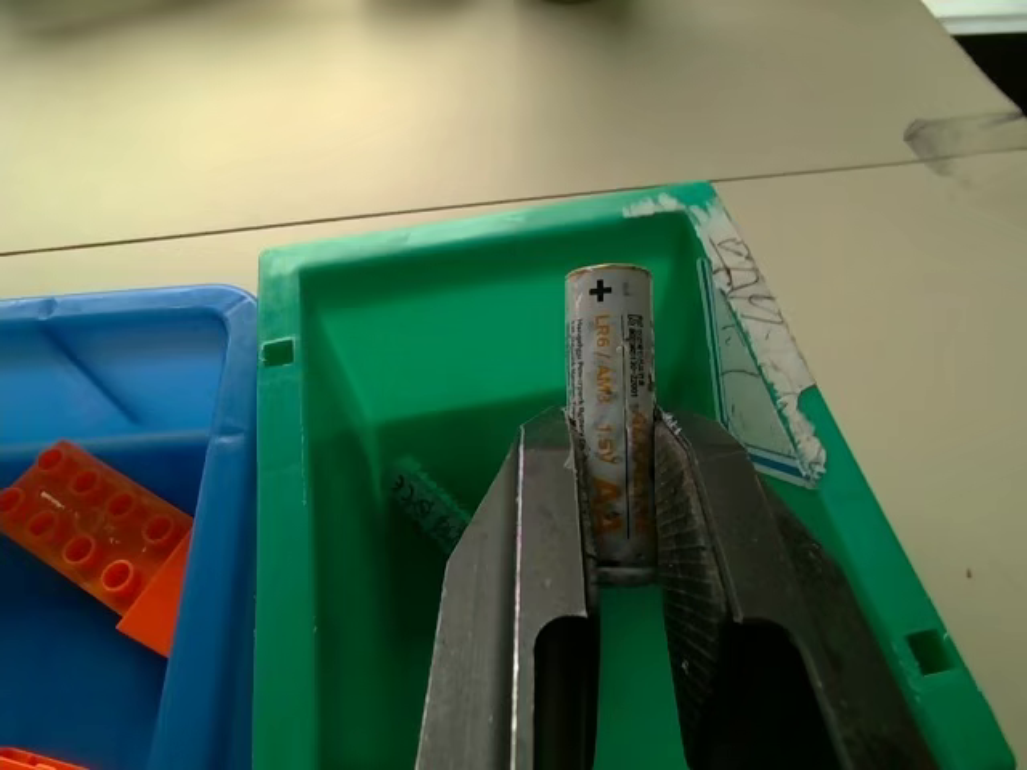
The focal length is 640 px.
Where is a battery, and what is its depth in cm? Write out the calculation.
Location: (612, 372)
Opposite edges: (608, 265), (615, 582)
Apparent span = sqrt((615 - 608)^2 + (582 - 265)^2) = 317 px
Physical span: about 4.6 cm
Depth = focal length * physical span / apparent span = 640 * 4.6 / 317 = 9.3 cm
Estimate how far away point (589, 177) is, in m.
0.284
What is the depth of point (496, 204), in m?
0.275
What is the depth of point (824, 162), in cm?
29.2
